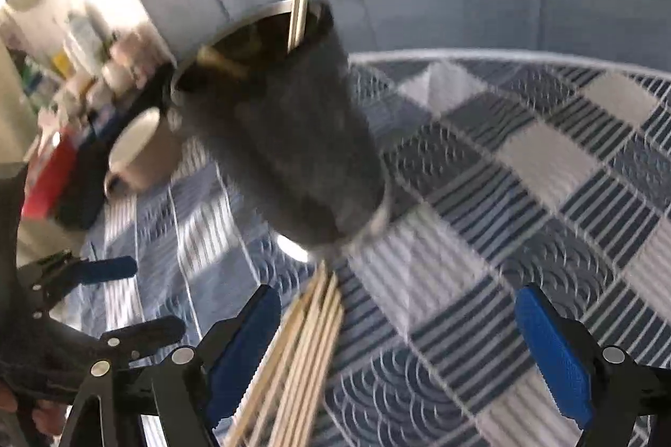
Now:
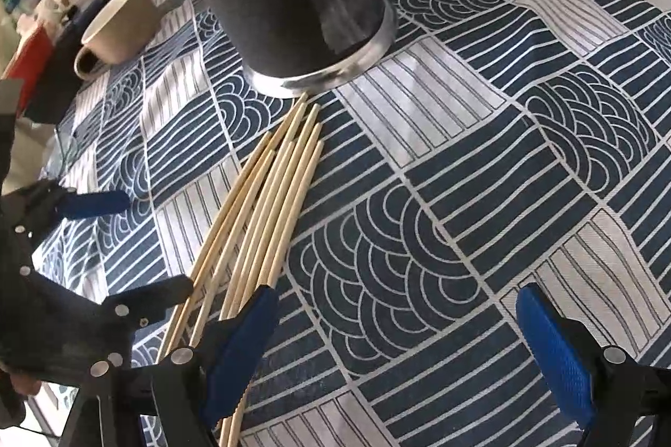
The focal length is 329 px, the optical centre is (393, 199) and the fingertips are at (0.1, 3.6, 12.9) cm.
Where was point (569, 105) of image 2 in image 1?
[537, 263]
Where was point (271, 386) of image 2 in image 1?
out of view
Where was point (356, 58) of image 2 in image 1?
[364, 229]
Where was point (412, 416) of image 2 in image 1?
out of view
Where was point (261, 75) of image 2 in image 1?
[284, 237]
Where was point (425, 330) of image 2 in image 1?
[425, 442]
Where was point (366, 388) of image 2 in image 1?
out of view
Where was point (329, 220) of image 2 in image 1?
[353, 367]
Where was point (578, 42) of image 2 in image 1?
[550, 193]
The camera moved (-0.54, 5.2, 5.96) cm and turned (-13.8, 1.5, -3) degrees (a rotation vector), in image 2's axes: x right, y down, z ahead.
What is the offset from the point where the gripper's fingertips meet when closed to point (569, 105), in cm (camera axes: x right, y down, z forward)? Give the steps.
Match in image 1: (537, 263)
Lens distortion: too large to triangulate
Depth ≈ 16.6 cm
Right of the camera ≈ 10.3 cm
Down from the camera ≈ -5.5 cm
From the fingertips = (right, down, depth) − fingertips = (10.3, -5.5, 16.6) − (0.1, 3.6, 12.9) = (10.2, -9.1, 3.7) cm
If I closed now, would that point be between the fingertips? no
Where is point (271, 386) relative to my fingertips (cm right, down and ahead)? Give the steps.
Match in image 1: out of view, so can't triangulate
Depth ≈ 13.4 cm
Right of the camera ≈ -6.0 cm
Down from the camera ≈ 9.2 cm
From the fingertips = (right, down, depth) − fingertips = (-6.0, 9.2, 13.4) − (0.1, 3.6, 12.9) = (-6.1, 5.6, 0.5) cm
If I closed now, would that point be between the fingertips? no
